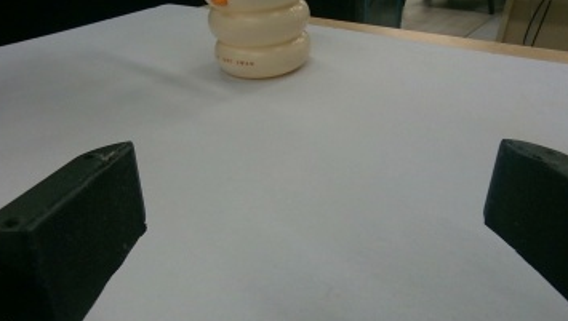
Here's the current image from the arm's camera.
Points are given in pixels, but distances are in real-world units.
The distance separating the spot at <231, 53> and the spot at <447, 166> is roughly 22.6 cm.
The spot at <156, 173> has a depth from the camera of 23.8 cm.
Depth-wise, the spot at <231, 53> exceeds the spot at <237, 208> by 13.7 cm.
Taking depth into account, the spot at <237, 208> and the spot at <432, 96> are 19.6 cm apart.
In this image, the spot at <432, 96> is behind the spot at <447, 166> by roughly 7.7 cm.
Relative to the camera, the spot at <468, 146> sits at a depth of 23.1 cm.
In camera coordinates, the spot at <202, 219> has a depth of 19.9 cm.
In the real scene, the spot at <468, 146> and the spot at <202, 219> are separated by 17.8 cm, point to point.
